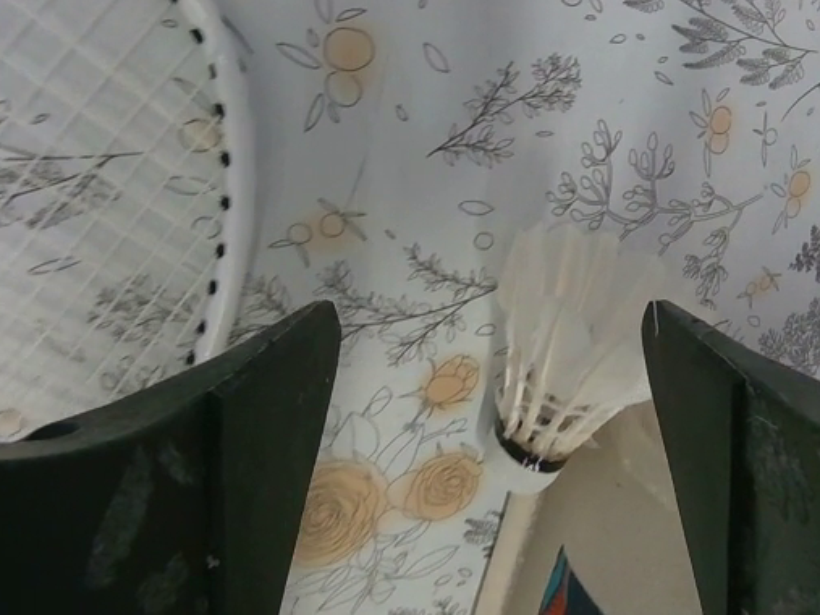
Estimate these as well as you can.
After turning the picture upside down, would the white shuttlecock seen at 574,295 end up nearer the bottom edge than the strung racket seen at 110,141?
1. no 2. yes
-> 1
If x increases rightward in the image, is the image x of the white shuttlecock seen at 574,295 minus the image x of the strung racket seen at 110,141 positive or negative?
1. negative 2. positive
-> 2
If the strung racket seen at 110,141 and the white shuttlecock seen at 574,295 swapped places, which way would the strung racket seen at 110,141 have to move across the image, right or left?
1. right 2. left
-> 1
